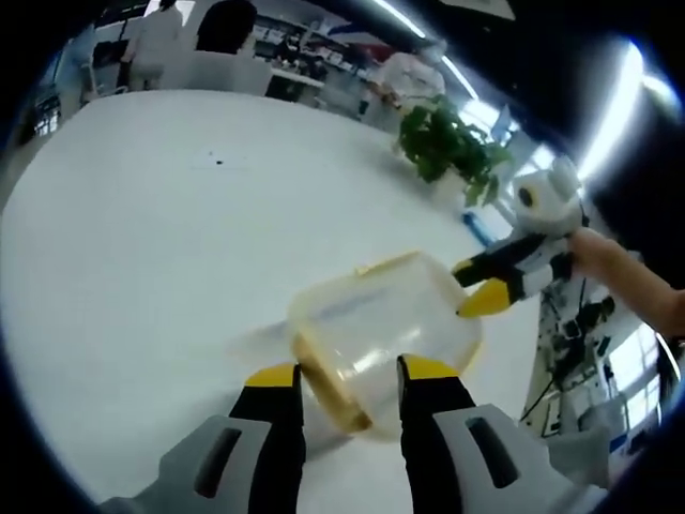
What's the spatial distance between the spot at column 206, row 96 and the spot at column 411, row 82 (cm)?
120.8 centimetres
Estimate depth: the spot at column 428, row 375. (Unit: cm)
8.7 centimetres
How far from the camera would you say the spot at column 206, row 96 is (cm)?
47.4 centimetres
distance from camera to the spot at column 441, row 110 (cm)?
48.3 centimetres
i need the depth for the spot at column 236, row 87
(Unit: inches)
65.9 inches
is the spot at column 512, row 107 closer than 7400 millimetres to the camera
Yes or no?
yes
